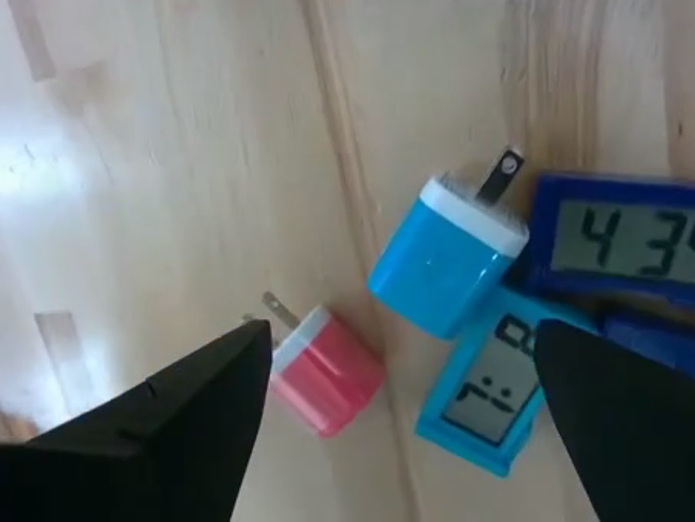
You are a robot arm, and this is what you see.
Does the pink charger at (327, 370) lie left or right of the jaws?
left

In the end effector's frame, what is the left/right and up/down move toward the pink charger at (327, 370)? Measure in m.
0.021 m left, 0.037 m down

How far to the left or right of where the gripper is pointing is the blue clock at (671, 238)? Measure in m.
0.076 m right

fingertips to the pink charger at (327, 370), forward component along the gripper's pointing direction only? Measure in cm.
approx. 4.3 cm

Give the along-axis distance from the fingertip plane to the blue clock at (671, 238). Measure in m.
approx. 0.034 m

